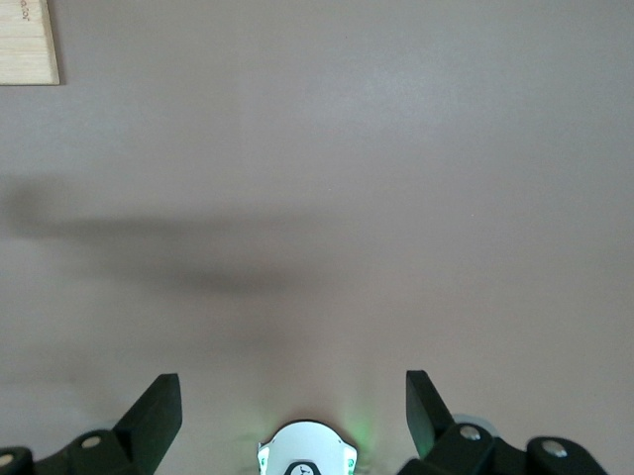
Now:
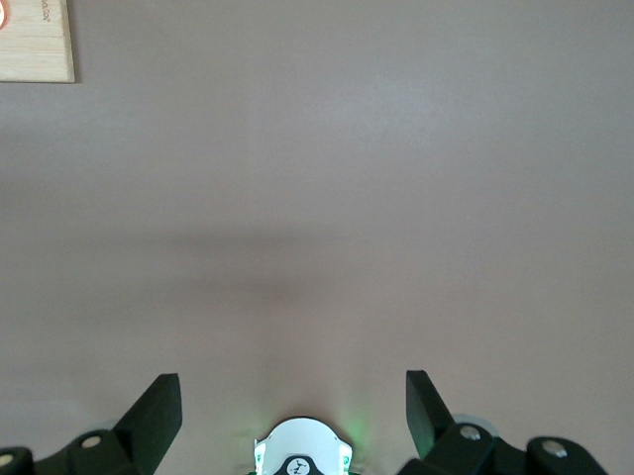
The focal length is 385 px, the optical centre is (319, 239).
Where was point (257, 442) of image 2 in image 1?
[260, 446]
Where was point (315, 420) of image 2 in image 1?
[318, 423]
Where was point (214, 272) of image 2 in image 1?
[211, 277]
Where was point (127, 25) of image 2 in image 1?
[111, 22]
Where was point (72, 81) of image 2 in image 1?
[57, 83]
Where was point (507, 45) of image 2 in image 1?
[513, 32]
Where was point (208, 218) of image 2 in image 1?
[203, 221]
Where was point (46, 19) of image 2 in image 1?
[25, 18]
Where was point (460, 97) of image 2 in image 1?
[463, 90]
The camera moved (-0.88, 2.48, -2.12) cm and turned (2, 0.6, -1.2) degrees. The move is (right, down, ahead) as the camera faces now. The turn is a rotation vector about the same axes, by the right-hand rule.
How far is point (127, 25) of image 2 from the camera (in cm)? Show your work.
Same point in image 1: (111, 22)
Lens distortion: small
Corrected for the turn = (111, 22) rotated by (-2, -0.6, 1.2) degrees = (114, 34)
Shift in x = 114 - 127 = -13 px
Pixels from centre = 114 - 319 = -205 px
Depth = (focal length × move right - pixels from centre × move ahead) / shift = (385 × (-0.88) - (-205) × (-2.12)) / (-13) = (-338.8 - 434.6) / (-13) = -773.4 / (-13) = 59.5 cm
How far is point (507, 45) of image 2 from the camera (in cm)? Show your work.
Same point in image 1: (513, 32)
Lens distortion: small
Corrected for the turn = (513, 32) rotated by (-2, -0.6, 1.2) degrees = (509, 54)
Shift in y = 54 - 45 = 9 px, too small to triangulate
Depth by eye ≈ 59.0 cm
